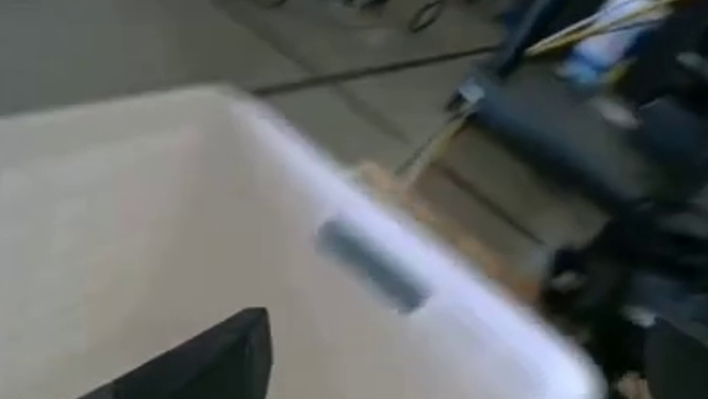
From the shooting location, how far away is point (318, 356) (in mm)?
446

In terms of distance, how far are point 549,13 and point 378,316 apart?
28.76 inches

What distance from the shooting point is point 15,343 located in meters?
0.345

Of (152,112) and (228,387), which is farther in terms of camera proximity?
(152,112)

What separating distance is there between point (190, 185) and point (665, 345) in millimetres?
367

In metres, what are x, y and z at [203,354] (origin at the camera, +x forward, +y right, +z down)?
(0.086, -0.022, 0.023)

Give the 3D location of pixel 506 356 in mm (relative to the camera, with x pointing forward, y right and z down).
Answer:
(349, 94, 97)

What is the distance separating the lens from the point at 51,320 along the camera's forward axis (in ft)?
1.191

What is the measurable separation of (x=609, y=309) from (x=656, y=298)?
0.038 meters

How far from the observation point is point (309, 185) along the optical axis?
0.403 metres

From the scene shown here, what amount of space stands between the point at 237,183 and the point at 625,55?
871 millimetres

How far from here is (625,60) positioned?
104.0 cm

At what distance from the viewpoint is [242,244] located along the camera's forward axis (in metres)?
0.455

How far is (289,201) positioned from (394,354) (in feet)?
0.428

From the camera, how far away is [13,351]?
346mm

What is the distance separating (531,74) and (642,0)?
0.219 meters

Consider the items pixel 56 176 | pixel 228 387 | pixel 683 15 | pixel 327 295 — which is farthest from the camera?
pixel 683 15

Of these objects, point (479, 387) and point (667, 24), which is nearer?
point (479, 387)

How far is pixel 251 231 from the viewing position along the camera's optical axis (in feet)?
1.469

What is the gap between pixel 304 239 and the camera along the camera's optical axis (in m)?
0.421

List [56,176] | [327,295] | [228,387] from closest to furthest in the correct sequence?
[228,387], [56,176], [327,295]

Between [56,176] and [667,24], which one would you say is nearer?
[56,176]

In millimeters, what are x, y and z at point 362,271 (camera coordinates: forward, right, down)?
(398, 6, 49)
